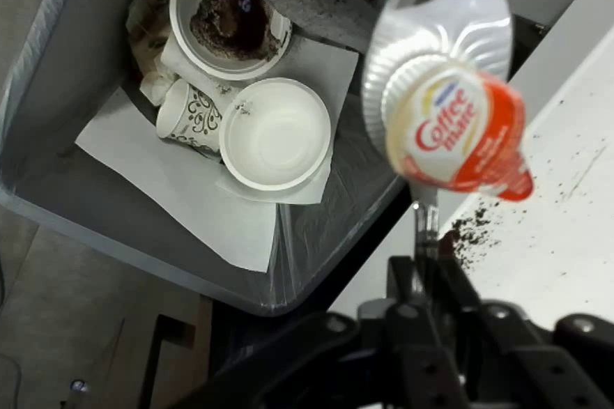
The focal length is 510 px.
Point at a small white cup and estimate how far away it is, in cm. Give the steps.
Pixel: (187, 124)
Endpoints: (161, 105), (220, 122)
Size in the image = √((220 − 161)² + (122 − 105)²) = 61 px
Actual size ≈ 8.6 cm
Depth = focal length × actual size ÷ size in the image = 510 × 8.6 ÷ 61 = 71.9 cm
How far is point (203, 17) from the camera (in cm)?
68.1
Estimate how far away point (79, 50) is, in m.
0.539
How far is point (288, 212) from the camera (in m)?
0.722
